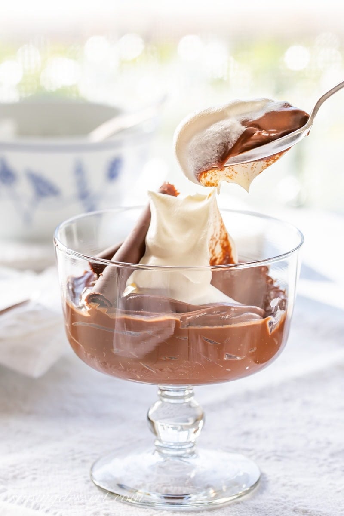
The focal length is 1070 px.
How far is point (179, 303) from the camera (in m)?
0.40
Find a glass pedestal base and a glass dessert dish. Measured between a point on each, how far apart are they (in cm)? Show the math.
Glass pedestal base: at (176, 478), depth ~ 43.0 cm
Glass dessert dish: at (176, 346), depth ~ 39.7 cm
Gap across the image ~ 5.6 cm
Depth gap = 43.0 - 39.7 = 3.3 cm
Total distance = sqrt(gap across the image**2 + depth gap**2) = sqrt(5.6**2 + 3.3**2) = 6.5 cm
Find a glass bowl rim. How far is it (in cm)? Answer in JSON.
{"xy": [176, 266], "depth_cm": 38.6}
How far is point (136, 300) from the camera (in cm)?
39.6
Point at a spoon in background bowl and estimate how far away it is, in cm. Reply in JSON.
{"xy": [124, 122], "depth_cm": 65.0}
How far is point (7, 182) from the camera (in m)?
0.61
